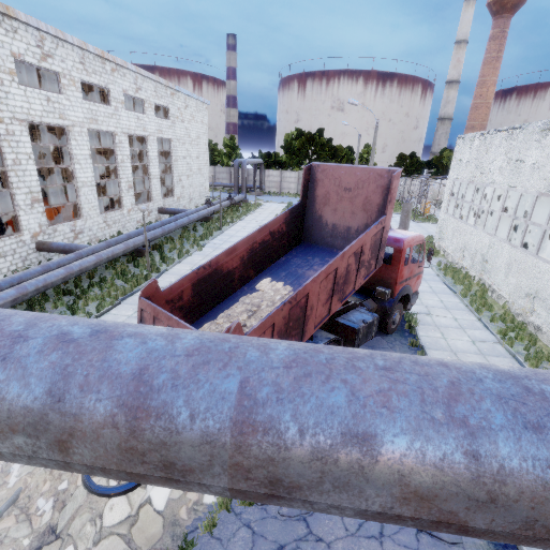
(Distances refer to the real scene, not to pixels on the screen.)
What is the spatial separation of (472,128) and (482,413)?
98.0m

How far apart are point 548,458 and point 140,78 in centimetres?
3211

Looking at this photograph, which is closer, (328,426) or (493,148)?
(328,426)

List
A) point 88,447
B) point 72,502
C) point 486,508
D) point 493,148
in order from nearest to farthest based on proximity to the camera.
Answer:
point 486,508 → point 88,447 → point 72,502 → point 493,148

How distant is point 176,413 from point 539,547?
1.18 m

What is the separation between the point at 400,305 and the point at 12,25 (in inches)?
818

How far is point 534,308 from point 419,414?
53.0 ft

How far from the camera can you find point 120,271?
1677 cm

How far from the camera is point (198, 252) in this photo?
22.4 m

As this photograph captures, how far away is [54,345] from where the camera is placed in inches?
46.9

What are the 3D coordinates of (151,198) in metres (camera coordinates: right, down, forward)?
(-10.51, -6.39, 30.10)

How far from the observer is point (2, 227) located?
20199 millimetres

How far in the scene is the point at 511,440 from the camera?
0.93 meters

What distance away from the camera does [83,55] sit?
68.7 feet

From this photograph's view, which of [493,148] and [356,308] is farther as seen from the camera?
[493,148]

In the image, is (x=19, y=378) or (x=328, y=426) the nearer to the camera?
(x=328, y=426)

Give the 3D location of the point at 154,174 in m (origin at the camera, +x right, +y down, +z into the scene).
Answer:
(-10.19, -8.46, 30.14)

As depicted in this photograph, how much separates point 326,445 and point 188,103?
4006 cm

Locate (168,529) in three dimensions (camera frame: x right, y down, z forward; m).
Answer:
(-1.81, 4.34, 5.57)

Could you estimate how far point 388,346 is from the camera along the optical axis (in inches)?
469

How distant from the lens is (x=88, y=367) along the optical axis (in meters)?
1.13

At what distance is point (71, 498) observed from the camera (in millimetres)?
5637

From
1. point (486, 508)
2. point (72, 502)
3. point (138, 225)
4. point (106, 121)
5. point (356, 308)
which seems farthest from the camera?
point (138, 225)
